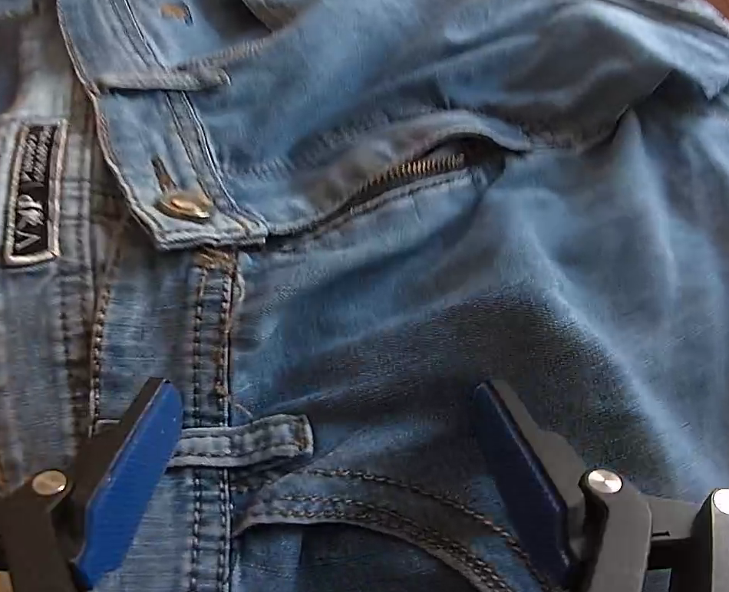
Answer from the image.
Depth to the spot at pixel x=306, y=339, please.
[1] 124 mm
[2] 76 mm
[1] 124 mm
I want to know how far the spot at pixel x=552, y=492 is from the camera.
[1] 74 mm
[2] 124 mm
[1] 74 mm
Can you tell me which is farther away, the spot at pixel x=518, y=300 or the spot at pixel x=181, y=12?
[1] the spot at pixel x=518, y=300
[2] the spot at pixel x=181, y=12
[2] the spot at pixel x=181, y=12
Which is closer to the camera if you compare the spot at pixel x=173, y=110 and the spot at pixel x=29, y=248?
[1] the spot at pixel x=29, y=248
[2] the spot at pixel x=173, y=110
[1] the spot at pixel x=29, y=248
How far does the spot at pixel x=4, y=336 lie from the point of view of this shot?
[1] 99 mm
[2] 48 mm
[1] 99 mm
